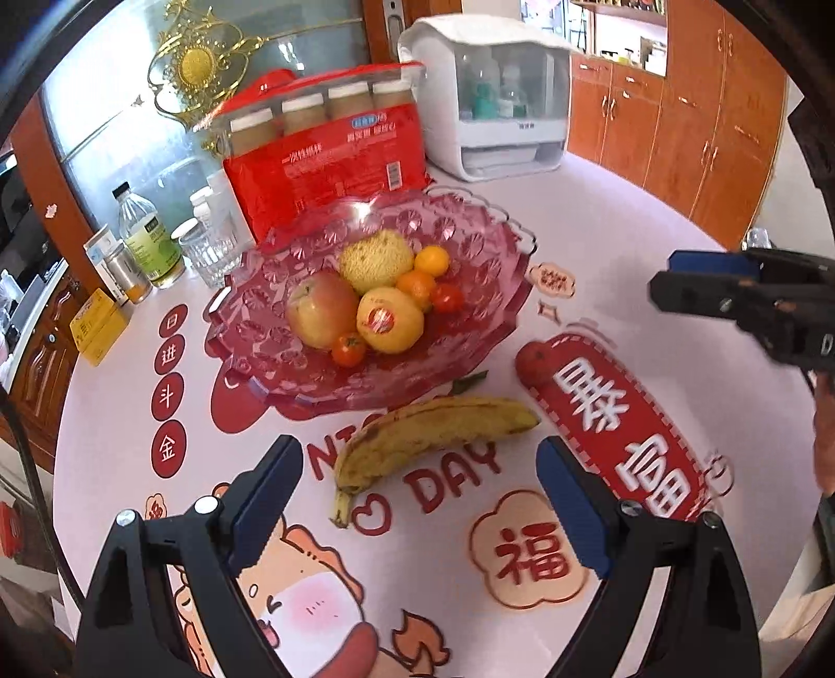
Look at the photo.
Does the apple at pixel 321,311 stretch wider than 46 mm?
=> yes
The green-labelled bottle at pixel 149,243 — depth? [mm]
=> I'd say 346 mm.
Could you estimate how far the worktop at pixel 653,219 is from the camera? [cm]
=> Estimated at 40.1 cm.
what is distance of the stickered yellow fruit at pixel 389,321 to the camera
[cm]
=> The stickered yellow fruit at pixel 389,321 sits about 23.8 cm away.
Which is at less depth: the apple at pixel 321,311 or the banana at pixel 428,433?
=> Closer: the banana
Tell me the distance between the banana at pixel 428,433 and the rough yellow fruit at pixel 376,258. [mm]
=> Straight line: 161 mm.
